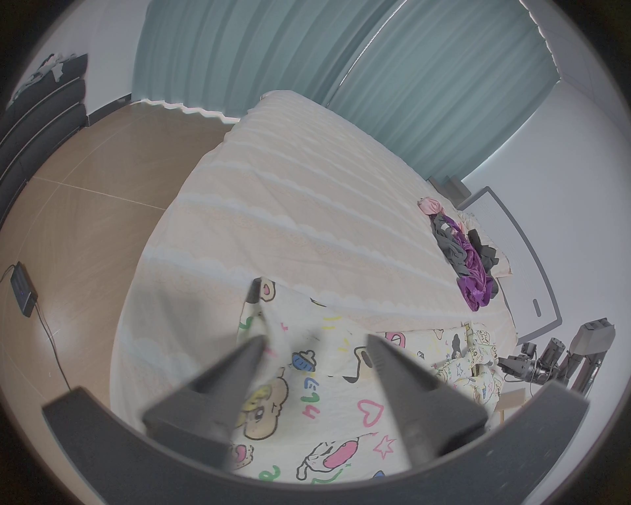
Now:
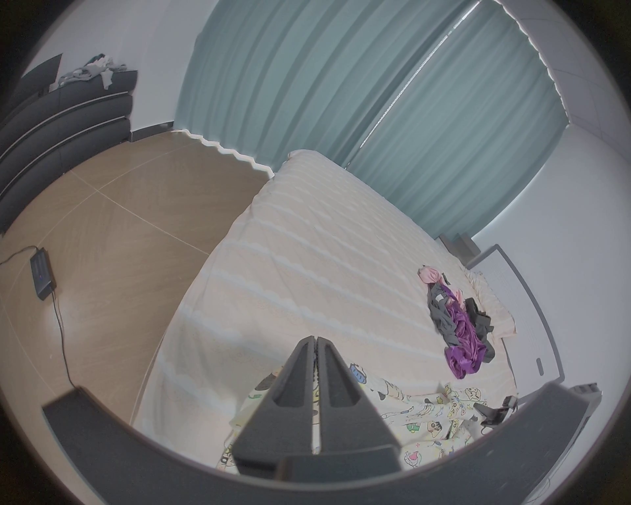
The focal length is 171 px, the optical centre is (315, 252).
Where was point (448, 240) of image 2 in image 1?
[437, 183]
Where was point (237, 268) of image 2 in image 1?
[210, 187]
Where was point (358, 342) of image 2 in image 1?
[378, 266]
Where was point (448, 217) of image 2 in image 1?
[437, 158]
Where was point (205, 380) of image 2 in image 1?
[174, 340]
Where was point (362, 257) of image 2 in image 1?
[361, 181]
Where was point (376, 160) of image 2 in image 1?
[358, 99]
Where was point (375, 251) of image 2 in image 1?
[373, 177]
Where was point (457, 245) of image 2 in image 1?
[447, 188]
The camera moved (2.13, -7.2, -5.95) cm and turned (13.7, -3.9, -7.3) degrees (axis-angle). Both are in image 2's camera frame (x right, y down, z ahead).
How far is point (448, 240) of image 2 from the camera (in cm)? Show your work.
Match in image 1: (437, 183)
Lens distortion: too large to triangulate
Depth ≈ 171.5 cm
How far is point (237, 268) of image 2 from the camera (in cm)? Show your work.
Match in image 1: (210, 187)
Lens distortion: too large to triangulate
Depth ≈ 25.7 cm
